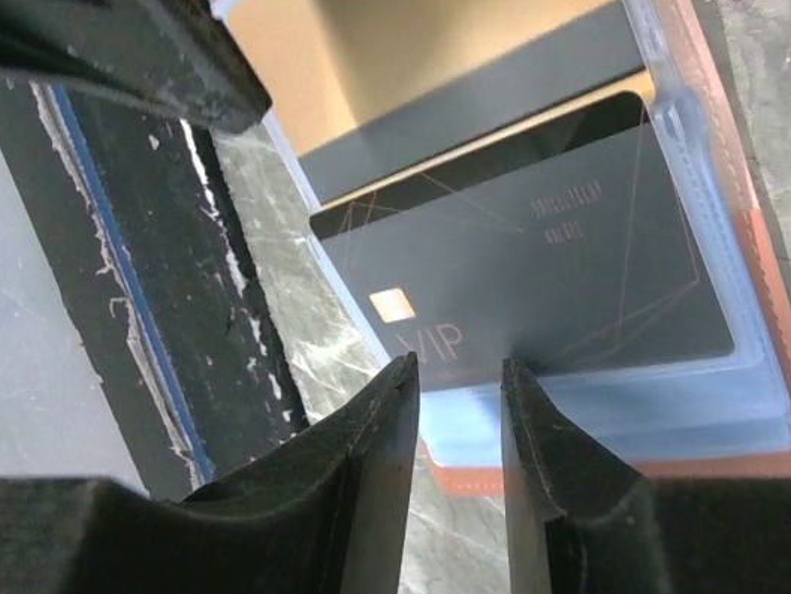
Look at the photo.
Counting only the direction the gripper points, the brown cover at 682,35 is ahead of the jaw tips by 1.0 inches.
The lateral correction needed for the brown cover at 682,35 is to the right.
